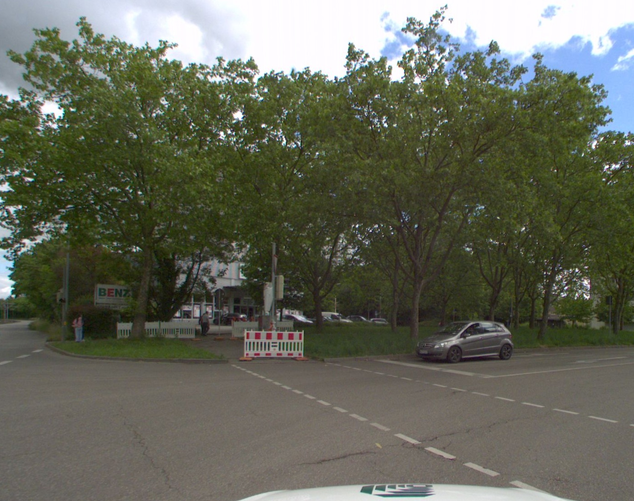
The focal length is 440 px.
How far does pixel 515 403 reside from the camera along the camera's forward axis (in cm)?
745

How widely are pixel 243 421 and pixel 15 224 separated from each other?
73.0 ft

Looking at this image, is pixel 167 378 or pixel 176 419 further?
pixel 167 378

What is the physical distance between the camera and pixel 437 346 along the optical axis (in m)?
15.5

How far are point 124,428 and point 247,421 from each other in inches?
63.1

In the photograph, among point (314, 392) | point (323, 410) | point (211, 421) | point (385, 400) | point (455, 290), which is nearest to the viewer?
point (211, 421)

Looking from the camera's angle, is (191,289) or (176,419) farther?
(191,289)

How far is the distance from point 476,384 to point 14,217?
22973mm

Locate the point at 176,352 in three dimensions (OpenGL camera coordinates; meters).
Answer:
(-5.17, -3.89, -17.53)

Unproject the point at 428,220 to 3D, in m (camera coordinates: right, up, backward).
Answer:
(4.43, 1.16, -16.97)

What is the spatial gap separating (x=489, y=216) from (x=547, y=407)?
958 cm

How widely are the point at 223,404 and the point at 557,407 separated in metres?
5.96

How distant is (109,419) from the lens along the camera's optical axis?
6.96m

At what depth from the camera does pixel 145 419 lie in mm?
6806

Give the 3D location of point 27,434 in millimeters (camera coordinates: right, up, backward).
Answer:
(-3637, -2363, -6101)

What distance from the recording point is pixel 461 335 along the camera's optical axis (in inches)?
615

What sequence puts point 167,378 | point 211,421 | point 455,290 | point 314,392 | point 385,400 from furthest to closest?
point 455,290 → point 167,378 → point 314,392 → point 385,400 → point 211,421

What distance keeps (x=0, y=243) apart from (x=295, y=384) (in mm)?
19421

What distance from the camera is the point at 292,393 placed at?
29.4 ft

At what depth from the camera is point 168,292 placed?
31.3 m

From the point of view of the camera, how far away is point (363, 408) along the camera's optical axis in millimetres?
7244

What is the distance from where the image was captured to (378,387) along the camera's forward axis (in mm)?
9739

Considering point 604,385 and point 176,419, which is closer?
point 176,419
